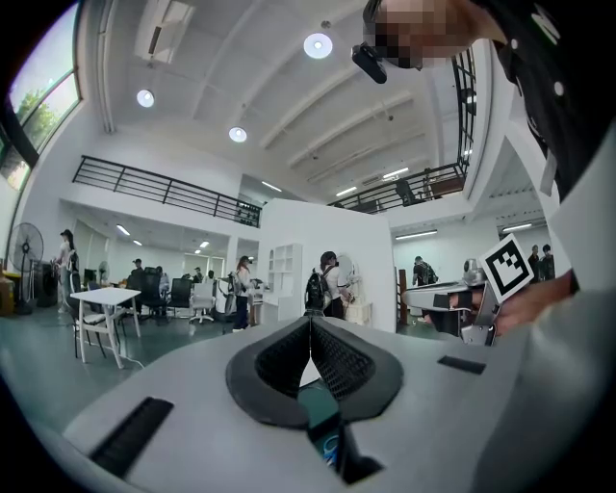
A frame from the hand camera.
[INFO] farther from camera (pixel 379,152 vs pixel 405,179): pixel 379,152
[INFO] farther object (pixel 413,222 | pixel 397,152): pixel 397,152
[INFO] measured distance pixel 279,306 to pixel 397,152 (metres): 6.79
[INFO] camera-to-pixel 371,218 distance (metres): 2.21
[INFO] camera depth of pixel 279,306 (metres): 2.57
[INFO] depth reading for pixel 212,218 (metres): 3.51
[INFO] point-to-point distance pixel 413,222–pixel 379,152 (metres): 3.64
